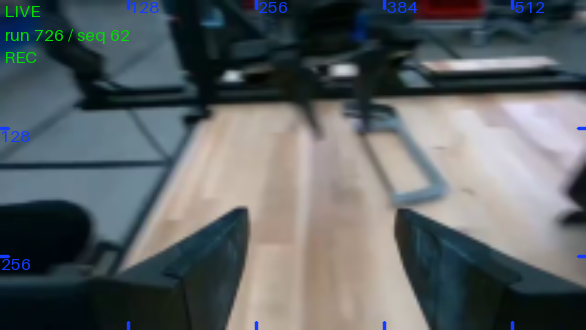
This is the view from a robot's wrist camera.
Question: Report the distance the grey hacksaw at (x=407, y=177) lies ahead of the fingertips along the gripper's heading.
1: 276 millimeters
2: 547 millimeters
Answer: 1: 276 millimeters

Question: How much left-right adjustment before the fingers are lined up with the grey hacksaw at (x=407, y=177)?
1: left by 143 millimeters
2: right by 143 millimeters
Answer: 2: right by 143 millimeters

